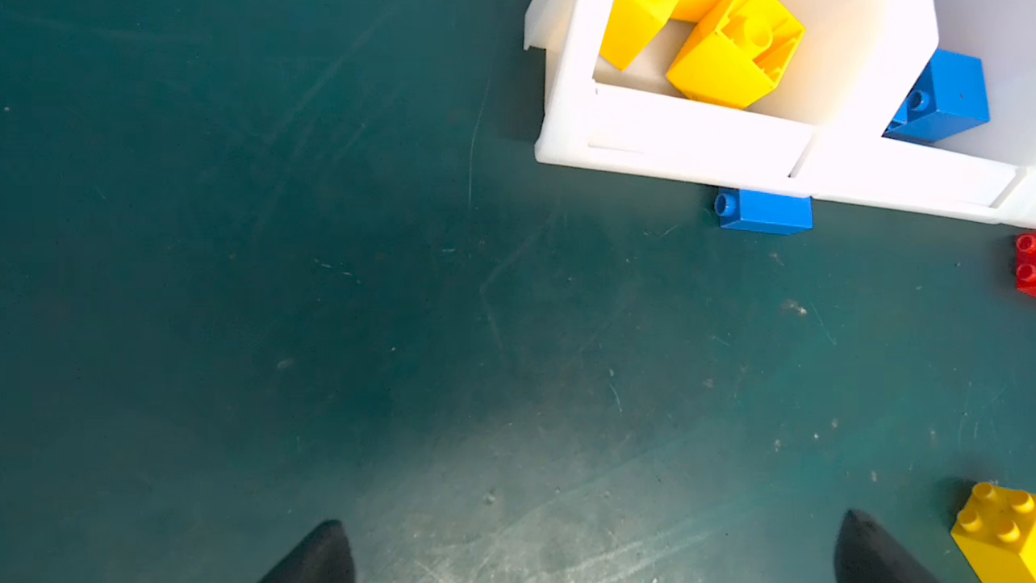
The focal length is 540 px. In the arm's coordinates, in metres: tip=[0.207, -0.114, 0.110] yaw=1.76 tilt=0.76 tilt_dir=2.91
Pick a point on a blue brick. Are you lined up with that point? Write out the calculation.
Blue brick: at (748, 210)
Going straight down, the gripper lands at: (480, 435)
Error right in the picture ≈ 0.105 m
Error up in the picture ≈ 0.078 m
Picture right, in the arm's axes = (cos(yaw), sin(yaw)) = (cos(1.76), sin(1.76)) = (-0.188, 0.982)
Picture up, in the arm's axes = (-sin(yaw), cos(yaw)) = (-0.982, -0.188)
Move = error right × picture right + error up × picture up = 0.105 × (-0.188, 0.982) + 0.078 × (-0.982, -0.188) = (-0.096, 0.088) m
Goal = tip + move = (0.207, -0.114) + (-0.096, 0.088) = (0.111, -0.026) m
Length of the move = √((-0.096)² + 0.088²) = 0.130 m
Lined up (within 0.02 m)? 0.130 ≥ 0.02, so no
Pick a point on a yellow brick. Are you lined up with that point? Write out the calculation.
Yellow brick: at (1012, 533)
Going straight down, the gripper lands at: (480, 435)
Error right in the picture ≈ 0.225 m
Error up in the picture ≈ -0.048 m
Picture right, in the arm's axes = (cos(yaw), sin(yaw)) = (cos(1.76), sin(1.76)) = (-0.188, 0.982)
Picture up, in the arm's axes = (-sin(yaw), cos(yaw)) = (-0.982, -0.188)
Move = error right × picture right + error up × picture up = 0.225 × (-0.188, 0.982) + (-0.048) × (-0.982, -0.188) = (0.005, 0.230) m
Goal = tip + move = (0.207, -0.114) + (0.005, 0.230) = (0.212, 0.116) m
Length of the move = √(0.005² + 0.230²) = 0.230 m
Lined up (within 0.02 m)? 0.230 ≥ 0.02, so no
